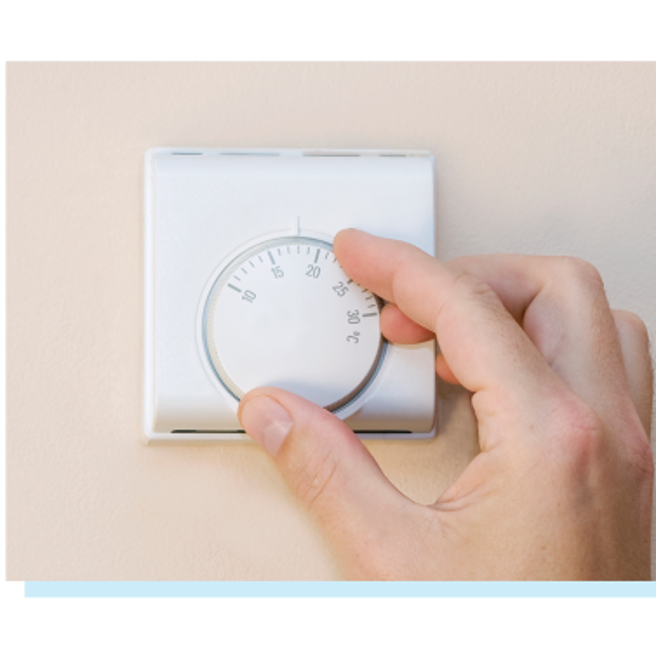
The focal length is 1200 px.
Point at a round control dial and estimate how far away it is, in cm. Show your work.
Location: (293, 324)
Endpoints: (213, 286), (376, 364)
Size in the image = √((376 - 213)² + (364 - 286)²) = 181 px
Actual size ≈ 5.2 cm
Depth = focal length × actual size / size in the image = 1200 × 5.2 / 181 = 34.5 cm
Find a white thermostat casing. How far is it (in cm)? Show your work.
Location: (279, 287)
Endpoints: (244, 437), (275, 152)
Size in the image = √((275 - 244)² + (437 - 152)²) = 287 px
Actual size ≈ 8.2 cm
Depth = focal length × actual size / size in the image = 1200 × 8.2 / 287 = 34.3 cm
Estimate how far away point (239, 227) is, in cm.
34.6
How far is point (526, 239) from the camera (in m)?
0.361
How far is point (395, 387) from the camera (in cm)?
34.6
